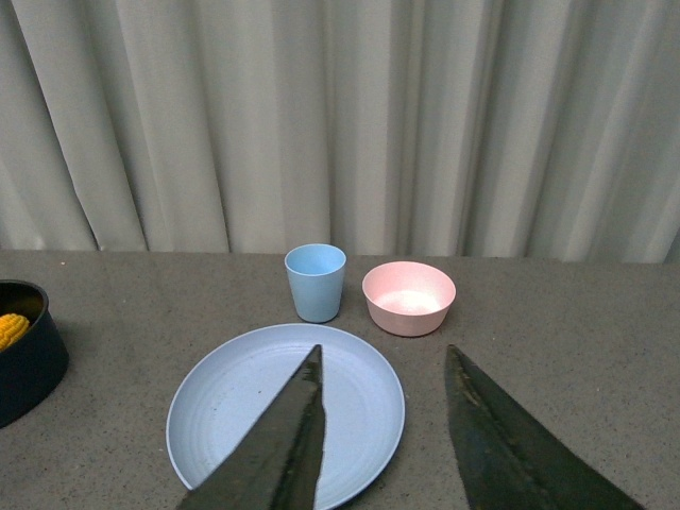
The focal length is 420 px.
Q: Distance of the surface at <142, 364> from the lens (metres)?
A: 0.499
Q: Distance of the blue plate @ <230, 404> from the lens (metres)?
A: 0.438
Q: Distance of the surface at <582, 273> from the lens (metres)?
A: 0.661
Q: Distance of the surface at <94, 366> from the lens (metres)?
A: 0.497
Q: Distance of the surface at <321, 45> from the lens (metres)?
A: 0.565
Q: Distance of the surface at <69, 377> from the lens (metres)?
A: 0.483
